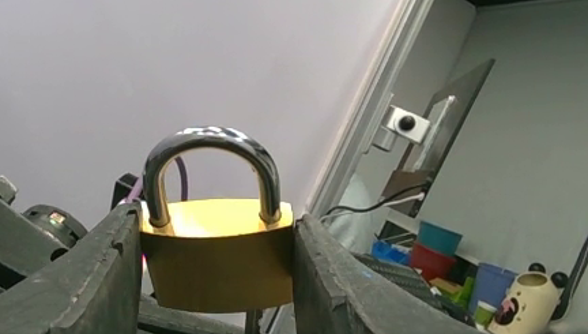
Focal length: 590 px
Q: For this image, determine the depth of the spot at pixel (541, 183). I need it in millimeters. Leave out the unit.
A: 3215
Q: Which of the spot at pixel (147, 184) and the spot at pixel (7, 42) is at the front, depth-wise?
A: spot at pixel (147, 184)
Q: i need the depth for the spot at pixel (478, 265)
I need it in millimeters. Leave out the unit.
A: 3194
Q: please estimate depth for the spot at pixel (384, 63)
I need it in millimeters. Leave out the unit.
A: 893
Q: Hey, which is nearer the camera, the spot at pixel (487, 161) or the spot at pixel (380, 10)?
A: spot at pixel (380, 10)
